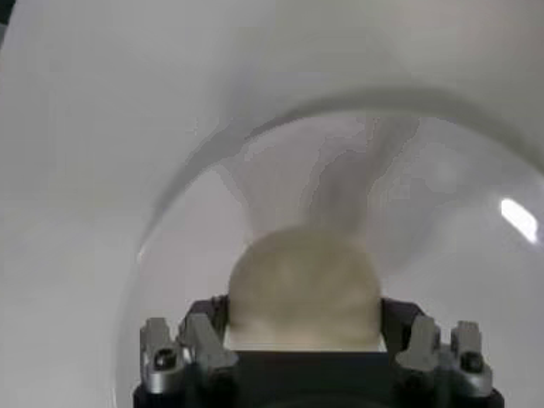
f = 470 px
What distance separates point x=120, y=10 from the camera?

30.8 centimetres

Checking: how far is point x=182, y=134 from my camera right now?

30.9 centimetres

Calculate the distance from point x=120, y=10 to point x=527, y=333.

33.9 centimetres

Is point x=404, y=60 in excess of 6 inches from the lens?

yes

